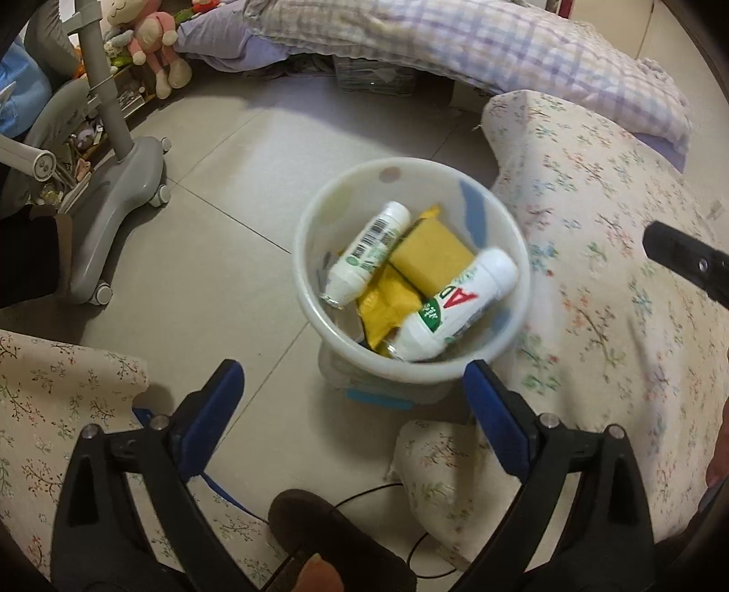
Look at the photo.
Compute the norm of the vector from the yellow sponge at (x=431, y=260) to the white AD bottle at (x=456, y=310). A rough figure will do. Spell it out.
Two inches.
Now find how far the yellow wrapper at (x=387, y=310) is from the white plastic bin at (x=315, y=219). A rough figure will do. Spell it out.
Four inches.
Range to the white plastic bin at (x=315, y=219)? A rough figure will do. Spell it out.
Eight inches.
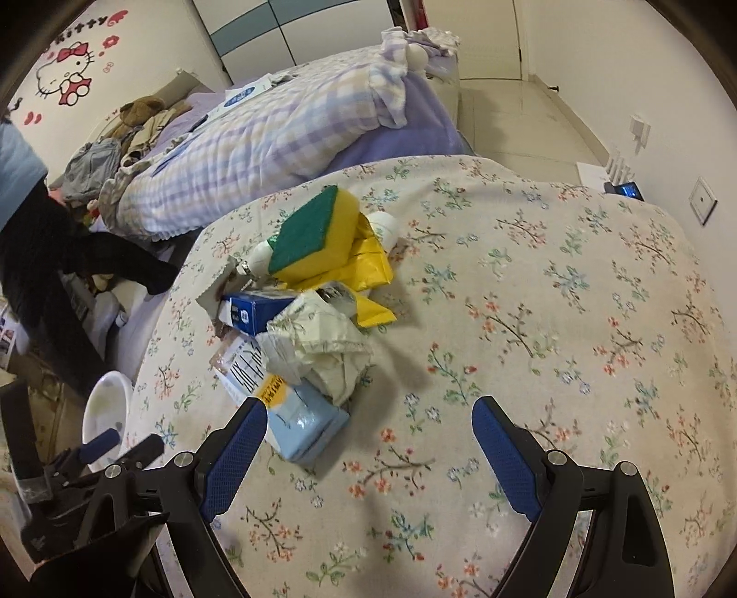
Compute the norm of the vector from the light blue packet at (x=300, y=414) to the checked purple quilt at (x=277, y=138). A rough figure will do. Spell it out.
Fifteen inches.
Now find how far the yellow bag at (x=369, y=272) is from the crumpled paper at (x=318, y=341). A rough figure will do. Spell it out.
Three inches.
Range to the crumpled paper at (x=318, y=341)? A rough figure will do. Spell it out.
Six inches.
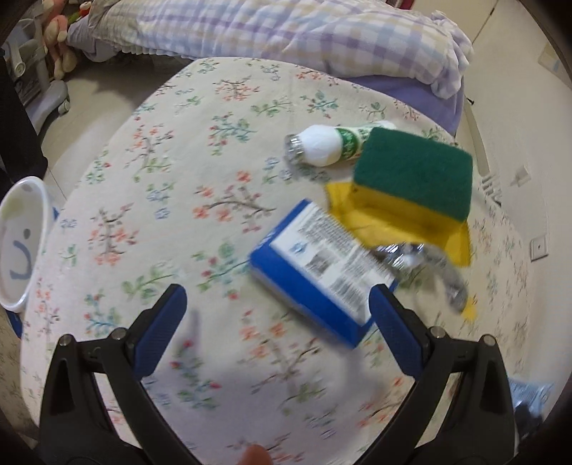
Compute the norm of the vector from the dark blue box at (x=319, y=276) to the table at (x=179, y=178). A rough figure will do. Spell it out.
Five inches.
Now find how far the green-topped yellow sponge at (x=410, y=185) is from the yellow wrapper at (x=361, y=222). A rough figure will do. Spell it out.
Two inches.
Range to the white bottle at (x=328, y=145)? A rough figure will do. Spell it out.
Six inches.
